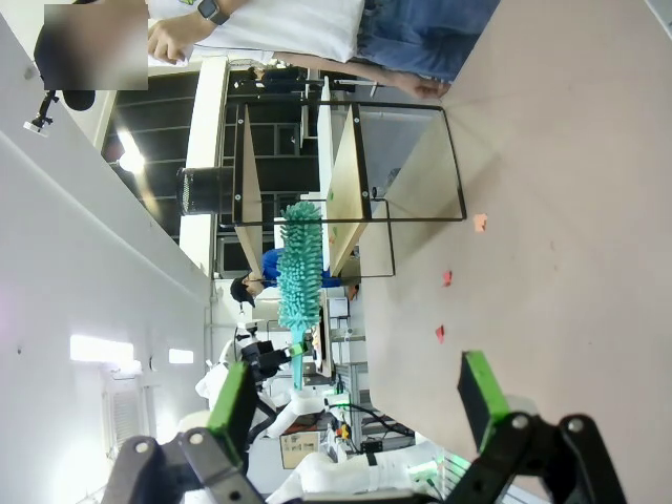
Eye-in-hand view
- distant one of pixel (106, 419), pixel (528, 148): Pixel (106, 419)
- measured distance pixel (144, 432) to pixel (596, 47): 3.76 m
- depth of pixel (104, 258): 2.59 m
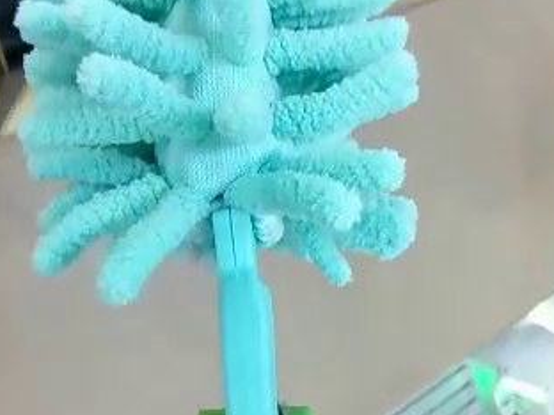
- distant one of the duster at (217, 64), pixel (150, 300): Pixel (150, 300)
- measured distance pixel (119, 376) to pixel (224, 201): 0.41 m
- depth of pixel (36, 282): 0.47 m
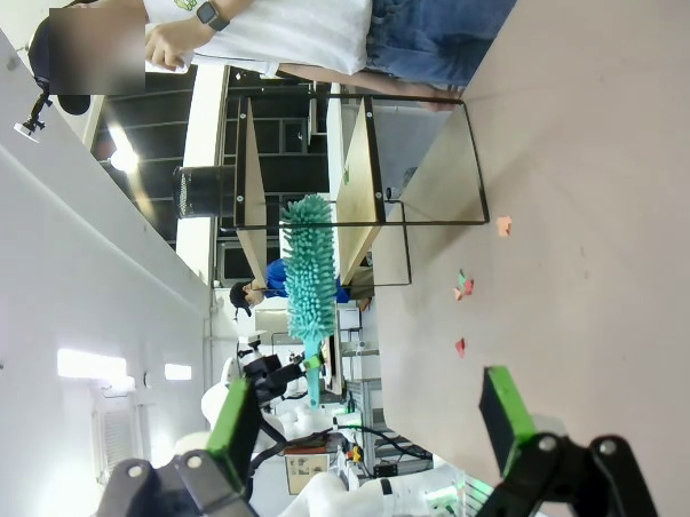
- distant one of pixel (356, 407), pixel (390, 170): Pixel (356, 407)
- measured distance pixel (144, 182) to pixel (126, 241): 2.65 m
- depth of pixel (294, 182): 5.69 m
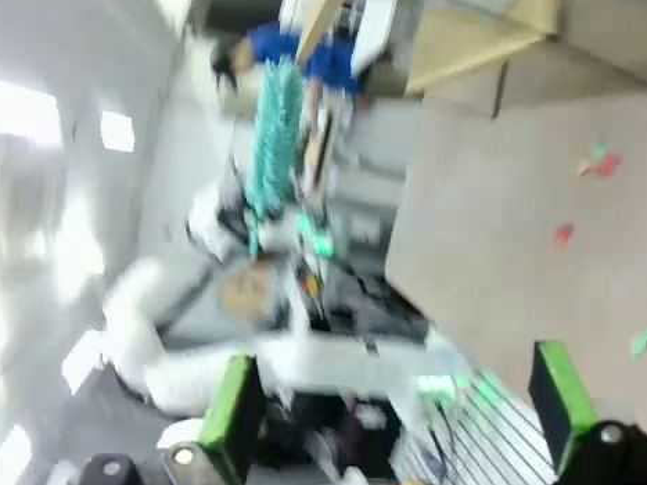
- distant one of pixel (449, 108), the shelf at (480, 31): Pixel (449, 108)
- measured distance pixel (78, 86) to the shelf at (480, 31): 3.27 m
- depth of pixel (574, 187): 0.54 m
